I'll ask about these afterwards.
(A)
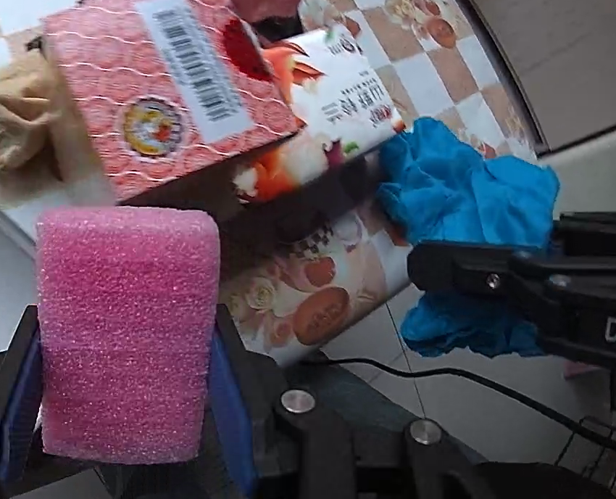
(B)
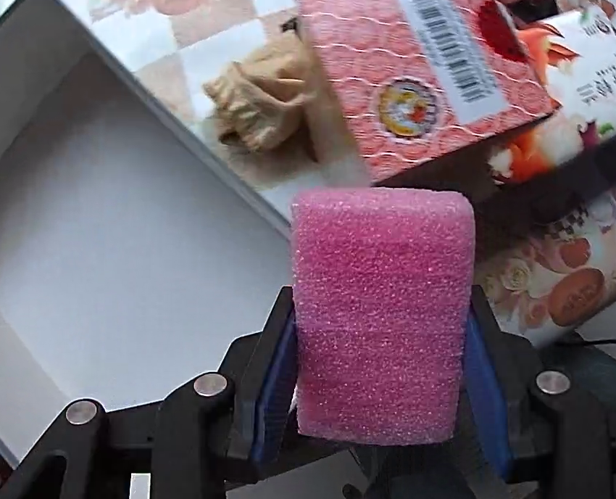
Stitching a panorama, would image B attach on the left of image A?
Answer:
Yes
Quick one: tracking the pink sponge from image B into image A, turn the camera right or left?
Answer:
Left
